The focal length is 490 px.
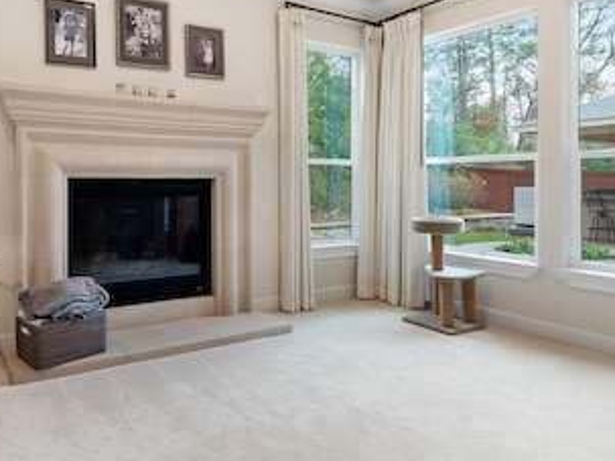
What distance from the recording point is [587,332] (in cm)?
376

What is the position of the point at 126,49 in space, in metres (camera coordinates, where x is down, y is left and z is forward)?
(-1.28, 1.29, 3.18)

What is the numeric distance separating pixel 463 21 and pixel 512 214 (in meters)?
1.56

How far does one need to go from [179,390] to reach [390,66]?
10.8 ft

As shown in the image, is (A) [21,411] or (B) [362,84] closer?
(A) [21,411]

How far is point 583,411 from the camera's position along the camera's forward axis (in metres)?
2.77

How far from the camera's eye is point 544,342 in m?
3.84

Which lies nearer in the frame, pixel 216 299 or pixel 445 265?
pixel 216 299

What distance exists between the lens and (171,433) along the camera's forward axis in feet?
6.99

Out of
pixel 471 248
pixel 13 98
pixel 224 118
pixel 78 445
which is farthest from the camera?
pixel 471 248

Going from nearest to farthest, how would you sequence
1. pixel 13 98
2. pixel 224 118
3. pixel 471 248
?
1. pixel 13 98
2. pixel 224 118
3. pixel 471 248

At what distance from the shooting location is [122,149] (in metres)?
3.15

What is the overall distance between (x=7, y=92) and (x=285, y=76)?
7.26 ft

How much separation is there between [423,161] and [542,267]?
3.80 ft

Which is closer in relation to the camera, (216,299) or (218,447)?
(218,447)

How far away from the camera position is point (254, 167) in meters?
4.02

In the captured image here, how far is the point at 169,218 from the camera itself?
142 inches

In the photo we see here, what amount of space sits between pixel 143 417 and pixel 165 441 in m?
0.24

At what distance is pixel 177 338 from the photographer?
10.4ft

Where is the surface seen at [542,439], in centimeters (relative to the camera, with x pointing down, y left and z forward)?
(85, -92, 244)

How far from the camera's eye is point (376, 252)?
15.6 feet

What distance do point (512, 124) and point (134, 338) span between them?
3186 mm

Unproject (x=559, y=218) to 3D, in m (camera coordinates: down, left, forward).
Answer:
(-0.12, -1.62, 3.85)
